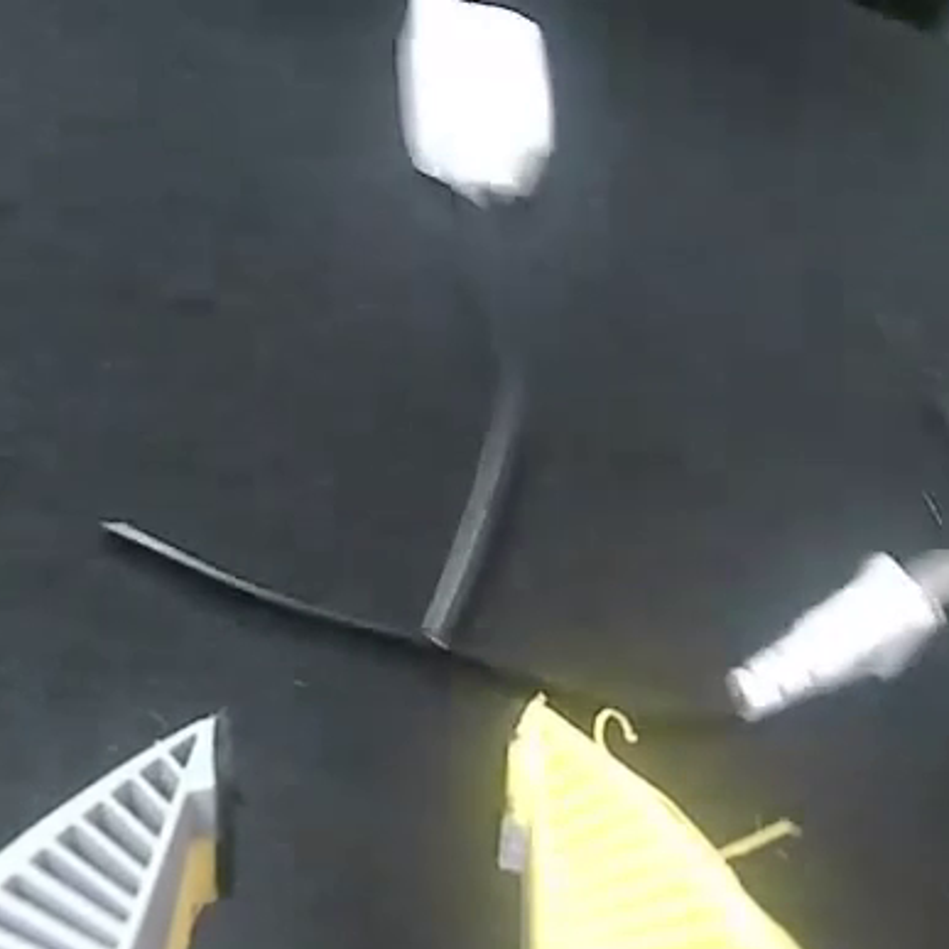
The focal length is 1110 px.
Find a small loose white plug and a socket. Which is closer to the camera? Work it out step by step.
Small loose white plug: pixel (839, 633), depth ~ 23.4 cm
Socket: pixel (472, 91), depth ~ 28.0 cm
Compare the depths: 23.4 < 28.0
Closer to the camera: small loose white plug
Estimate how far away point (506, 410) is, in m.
0.25
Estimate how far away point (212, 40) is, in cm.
30.1
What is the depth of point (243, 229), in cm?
26.7
